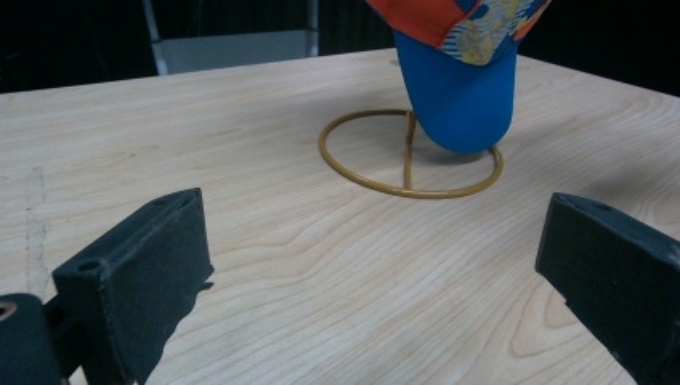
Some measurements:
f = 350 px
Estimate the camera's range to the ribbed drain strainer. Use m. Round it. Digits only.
not in the image
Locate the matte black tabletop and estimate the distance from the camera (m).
can't see any matte black tabletop
Work out which of the surface at (121, 167) and the surface at (230, 48) is closer to the camera.
surface at (121, 167)
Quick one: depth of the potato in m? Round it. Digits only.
potato not found
i need the depth for the brim
Use m. Round it. Digits only.
0.26
